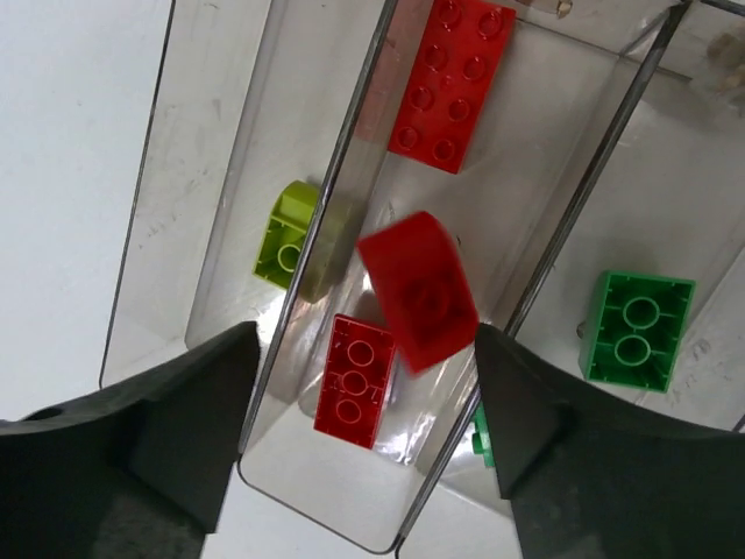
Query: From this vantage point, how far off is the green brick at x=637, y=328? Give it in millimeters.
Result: 182 mm
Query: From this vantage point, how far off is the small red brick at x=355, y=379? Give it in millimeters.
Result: 219 mm
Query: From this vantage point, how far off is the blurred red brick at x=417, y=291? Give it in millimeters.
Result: 176 mm
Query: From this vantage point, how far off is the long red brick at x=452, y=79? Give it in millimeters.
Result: 179 mm
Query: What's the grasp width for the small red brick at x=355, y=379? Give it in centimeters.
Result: 3.2 cm
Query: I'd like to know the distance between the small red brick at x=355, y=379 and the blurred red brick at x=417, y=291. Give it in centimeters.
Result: 6.6 cm
